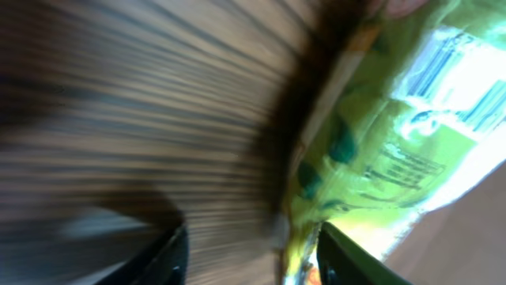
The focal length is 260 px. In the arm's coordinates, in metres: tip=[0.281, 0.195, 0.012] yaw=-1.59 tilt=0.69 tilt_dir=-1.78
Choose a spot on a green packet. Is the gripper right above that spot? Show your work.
Green packet: at (417, 83)
Spot straight below the gripper: (223, 207)
Error right in the picture ≈ 0.041 m
Error up in the picture ≈ 0.056 m
Picture right, in the arm's axes = (cos(yaw), sin(yaw)) = (cos(-1.59), sin(-1.59)) = (-0.019, -1.000)
Picture up, in the arm's axes = (-sin(yaw), cos(yaw)) = (1.000, -0.019)
Move = error right * picture right + error up * picture up = 0.041 * (-0.019, -1.000) + 0.056 * (1.000, -0.019) = (0.055, -0.042) m
New position = tip + move = (0.281, 0.195) + (0.055, -0.042) = (0.336, 0.153) m
Length of the move = sqrt(0.055^2 + (-0.042)^2) = 0.069 m
Lined up (within 0.02 m)? 0.069 >= 0.02, so no
